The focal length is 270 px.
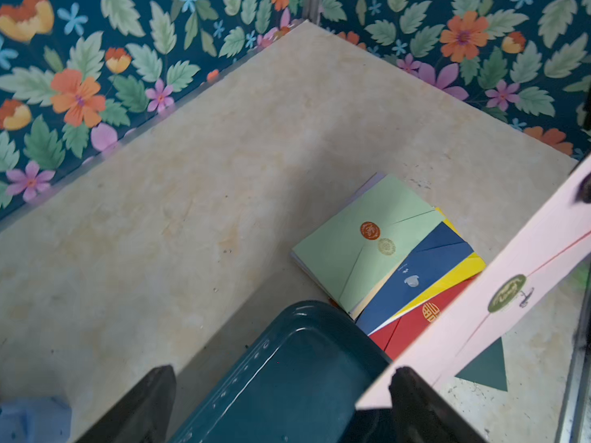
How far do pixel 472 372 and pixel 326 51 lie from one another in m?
0.66

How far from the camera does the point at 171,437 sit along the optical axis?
0.07m

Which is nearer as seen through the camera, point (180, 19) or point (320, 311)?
point (320, 311)

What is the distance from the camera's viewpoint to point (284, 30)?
2.251ft

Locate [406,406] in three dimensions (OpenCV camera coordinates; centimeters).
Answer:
(3.5, 5.6, 8.6)

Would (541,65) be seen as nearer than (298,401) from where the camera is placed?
No

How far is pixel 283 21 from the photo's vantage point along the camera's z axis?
2.188 ft

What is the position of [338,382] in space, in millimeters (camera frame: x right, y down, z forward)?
(50, 179, 319)

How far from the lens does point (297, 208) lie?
436mm

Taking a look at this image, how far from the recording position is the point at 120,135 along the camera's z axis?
47.1cm

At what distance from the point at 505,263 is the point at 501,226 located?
382mm

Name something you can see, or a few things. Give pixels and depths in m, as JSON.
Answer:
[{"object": "beige marbled worktop", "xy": [163, 213], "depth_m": 0.409}, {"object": "pale pink paper envelope", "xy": [520, 277], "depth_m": 0.170}, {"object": "shallow dark teal plastic tray", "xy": [289, 402], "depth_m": 0.305}]

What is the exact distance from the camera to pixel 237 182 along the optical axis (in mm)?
449

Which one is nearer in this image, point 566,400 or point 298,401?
point 298,401

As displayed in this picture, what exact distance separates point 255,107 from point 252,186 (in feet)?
0.60

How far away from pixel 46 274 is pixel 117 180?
6.26 inches

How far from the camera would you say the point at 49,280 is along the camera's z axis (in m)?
0.35

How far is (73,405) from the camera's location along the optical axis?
0.937 feet
